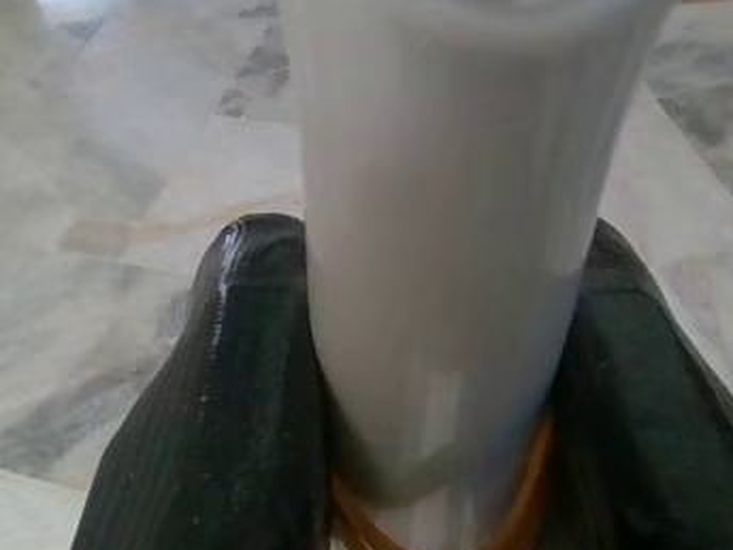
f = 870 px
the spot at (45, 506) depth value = 91.4 cm.
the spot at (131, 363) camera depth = 101.8 cm.
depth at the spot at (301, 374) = 6.8 cm.
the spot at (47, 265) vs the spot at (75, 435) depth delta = 16.6 cm.
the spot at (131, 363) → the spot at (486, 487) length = 99.1 cm.
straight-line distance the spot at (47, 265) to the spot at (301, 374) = 113.6 cm.
